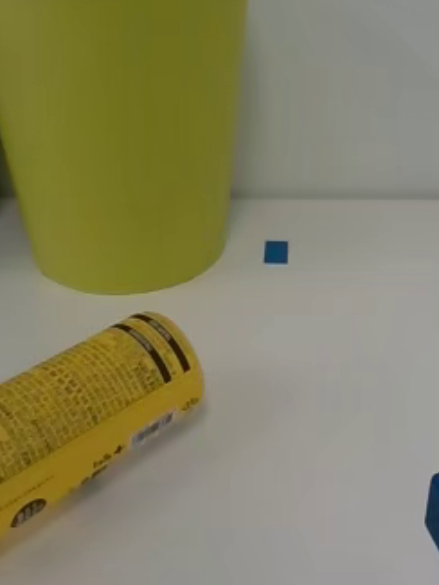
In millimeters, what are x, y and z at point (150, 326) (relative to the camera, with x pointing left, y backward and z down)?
(37, -377, 18)

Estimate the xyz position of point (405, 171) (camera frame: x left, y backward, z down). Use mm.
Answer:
(-168, -659, -110)

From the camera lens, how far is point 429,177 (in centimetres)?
66.1

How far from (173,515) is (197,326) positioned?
0.549 feet

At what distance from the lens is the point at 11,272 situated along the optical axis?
21.93 inches

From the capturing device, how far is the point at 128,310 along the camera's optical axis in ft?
1.676

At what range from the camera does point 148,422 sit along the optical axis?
35.8 cm

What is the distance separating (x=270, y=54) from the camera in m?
0.607

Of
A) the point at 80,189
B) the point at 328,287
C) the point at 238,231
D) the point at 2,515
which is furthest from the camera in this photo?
the point at 238,231

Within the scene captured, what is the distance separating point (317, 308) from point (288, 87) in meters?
0.218

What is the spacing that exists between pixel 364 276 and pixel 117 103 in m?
0.233

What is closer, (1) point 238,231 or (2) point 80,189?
(2) point 80,189

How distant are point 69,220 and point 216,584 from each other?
0.274 meters

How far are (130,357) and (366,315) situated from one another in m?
0.208

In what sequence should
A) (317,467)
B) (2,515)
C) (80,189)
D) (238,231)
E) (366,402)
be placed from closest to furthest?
(2,515), (317,467), (366,402), (80,189), (238,231)

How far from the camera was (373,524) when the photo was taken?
1.141 ft

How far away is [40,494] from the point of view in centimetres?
32.1

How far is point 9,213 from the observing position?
2.134 ft

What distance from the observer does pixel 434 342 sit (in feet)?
1.567

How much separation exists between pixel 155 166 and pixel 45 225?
0.320 ft

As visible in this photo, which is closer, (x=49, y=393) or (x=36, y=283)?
(x=49, y=393)

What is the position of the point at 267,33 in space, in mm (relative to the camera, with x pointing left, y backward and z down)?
(-39, -597, -216)

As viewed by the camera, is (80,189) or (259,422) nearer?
(259,422)
